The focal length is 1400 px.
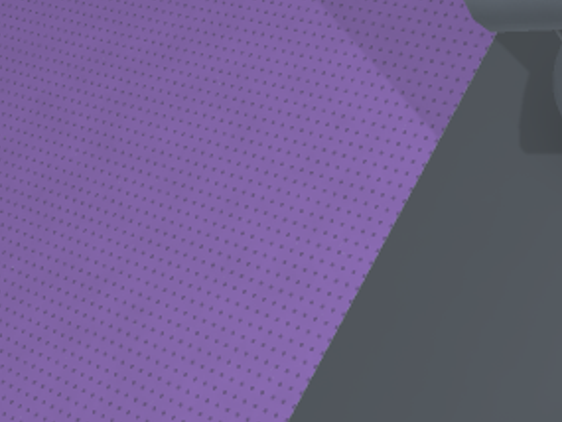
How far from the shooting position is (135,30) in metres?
2.213

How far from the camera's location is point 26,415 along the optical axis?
1.941 m

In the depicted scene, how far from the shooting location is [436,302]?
84.1 centimetres

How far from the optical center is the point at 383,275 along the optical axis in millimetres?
873
